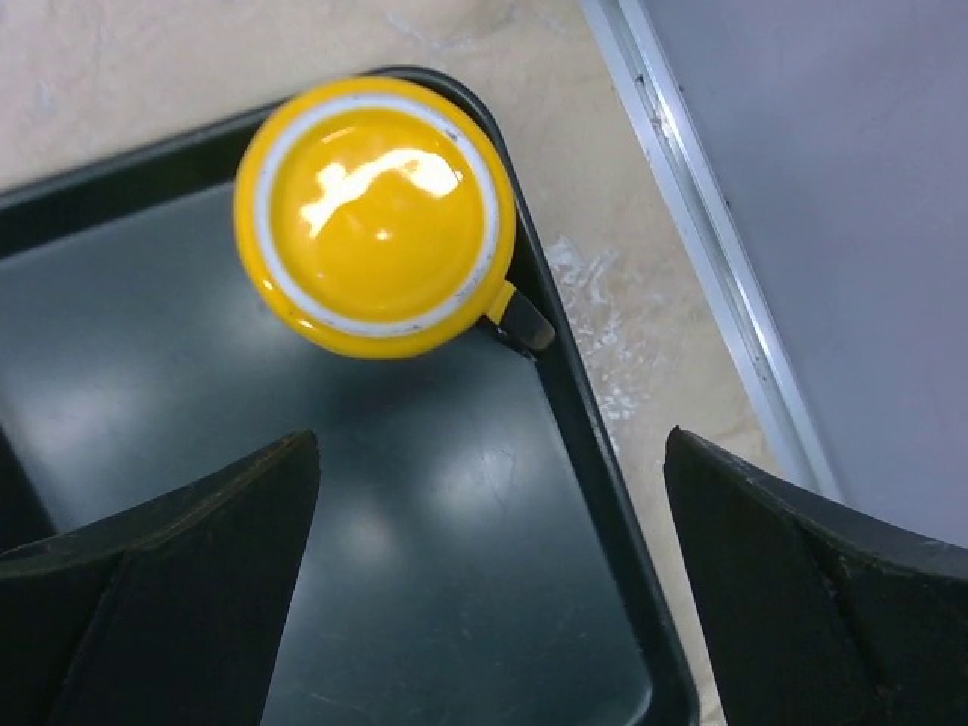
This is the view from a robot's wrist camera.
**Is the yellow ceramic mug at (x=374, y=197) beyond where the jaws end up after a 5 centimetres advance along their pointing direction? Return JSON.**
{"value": true}

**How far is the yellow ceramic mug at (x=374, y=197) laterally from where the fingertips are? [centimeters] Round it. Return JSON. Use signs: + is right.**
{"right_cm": -3}

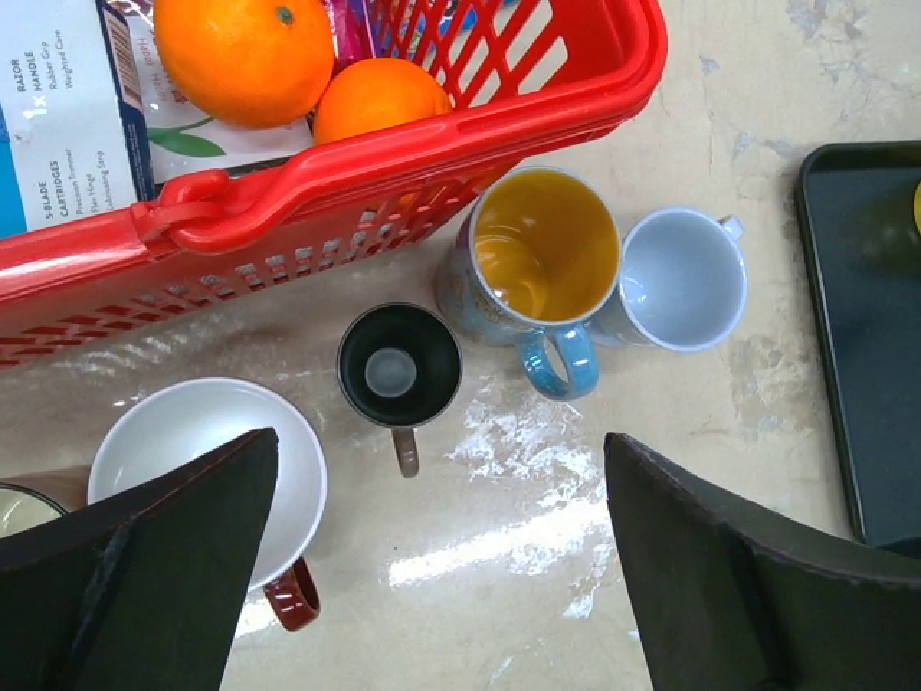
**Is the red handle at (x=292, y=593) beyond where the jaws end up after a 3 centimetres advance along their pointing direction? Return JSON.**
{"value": false}

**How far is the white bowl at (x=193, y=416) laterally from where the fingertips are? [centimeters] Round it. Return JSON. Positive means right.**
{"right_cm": -15}

